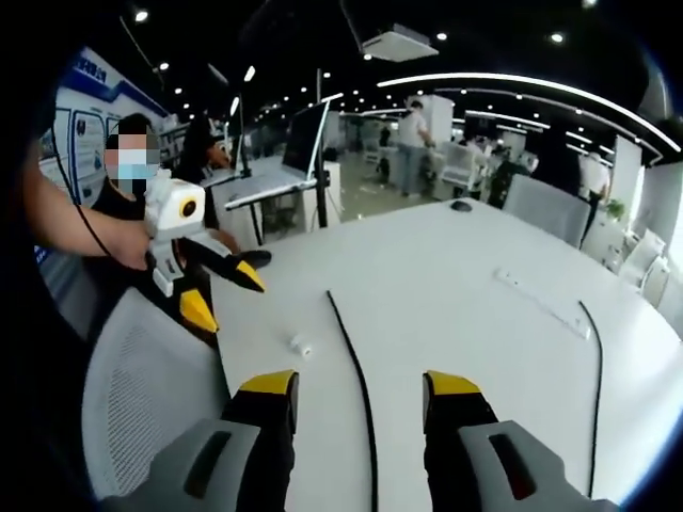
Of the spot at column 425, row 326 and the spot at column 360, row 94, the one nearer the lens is the spot at column 425, row 326.
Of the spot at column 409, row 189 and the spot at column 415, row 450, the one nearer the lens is the spot at column 415, row 450.
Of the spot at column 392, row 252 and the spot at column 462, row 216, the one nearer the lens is the spot at column 392, row 252.
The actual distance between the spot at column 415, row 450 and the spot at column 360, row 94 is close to 5710 mm.
